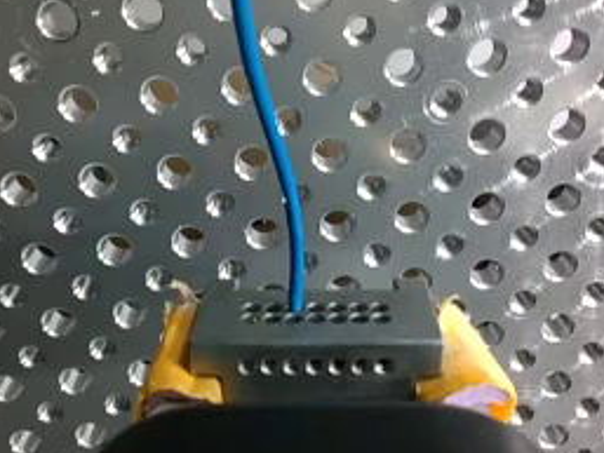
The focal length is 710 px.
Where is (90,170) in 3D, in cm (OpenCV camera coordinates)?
(-5.4, -1.4, 18.2)

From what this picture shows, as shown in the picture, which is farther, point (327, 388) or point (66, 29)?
point (66, 29)

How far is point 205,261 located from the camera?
19.3 cm

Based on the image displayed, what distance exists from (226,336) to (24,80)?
0.309 ft

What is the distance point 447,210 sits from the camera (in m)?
0.189

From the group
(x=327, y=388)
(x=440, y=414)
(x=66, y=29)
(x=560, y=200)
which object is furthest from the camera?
(x=560, y=200)

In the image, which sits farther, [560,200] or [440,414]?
[560,200]

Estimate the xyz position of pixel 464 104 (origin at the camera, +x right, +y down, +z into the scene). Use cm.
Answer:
(4.1, -3.1, 17.8)

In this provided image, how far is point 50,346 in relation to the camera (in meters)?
0.202

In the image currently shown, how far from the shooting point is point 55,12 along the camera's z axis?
16.7 cm

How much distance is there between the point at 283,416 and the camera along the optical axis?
0.077 metres

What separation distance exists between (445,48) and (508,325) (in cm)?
8.3

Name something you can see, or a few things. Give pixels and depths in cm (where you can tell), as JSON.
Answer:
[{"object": "grey connector", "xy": [316, 332], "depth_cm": 11.6}, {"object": "blue cable", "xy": [271, 132]}]

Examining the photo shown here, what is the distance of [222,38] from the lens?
169 millimetres

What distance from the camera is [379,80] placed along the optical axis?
0.573ft

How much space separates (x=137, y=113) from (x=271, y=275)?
5.6cm

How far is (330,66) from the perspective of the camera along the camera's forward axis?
17.5 centimetres

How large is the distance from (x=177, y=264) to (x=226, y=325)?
0.252 feet
